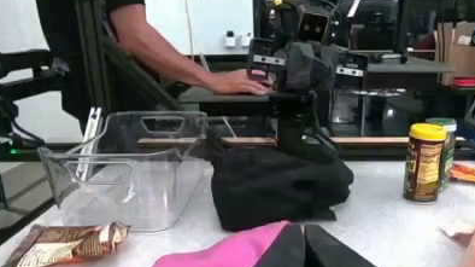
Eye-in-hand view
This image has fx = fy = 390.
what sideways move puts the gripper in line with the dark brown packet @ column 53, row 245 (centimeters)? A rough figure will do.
Best guess: 26 centimeters left.
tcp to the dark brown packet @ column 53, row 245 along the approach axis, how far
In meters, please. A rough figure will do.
0.30 meters in the pointing direction.
